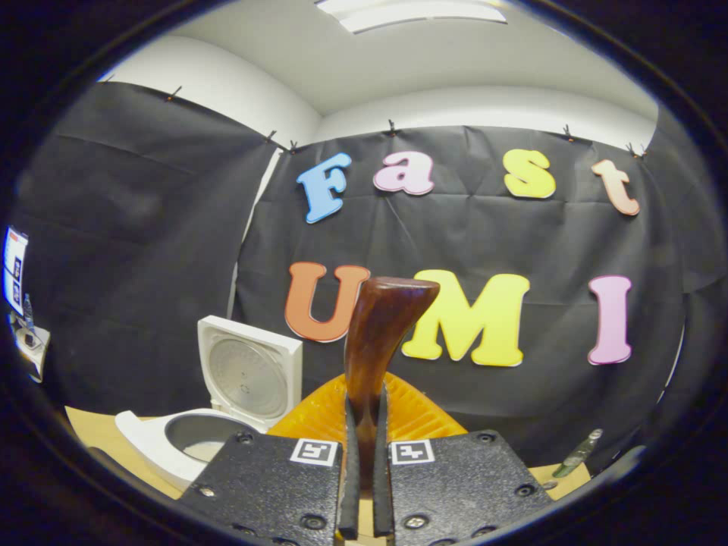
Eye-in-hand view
(1) Range to the point at column 243, row 193? A rough figure will do.
Solution: About 95 cm from the camera.
(2) The point at column 473, row 153 is how far from the camera? A rough figure will do.
Solution: It's 76 cm away.
(3) How much distance separates the camera from the point at column 376, row 204? A rough figure will do.
Solution: I'd say 85 cm.
(4) Which of these two is further from the camera: the point at column 227, row 380, the point at column 541, row 371?
Solution: The point at column 541, row 371 is more distant.
(5) How far does the point at column 563, row 346 lie from the point of view of this shot? A rough figure will do.
Solution: Looks like 48 cm.
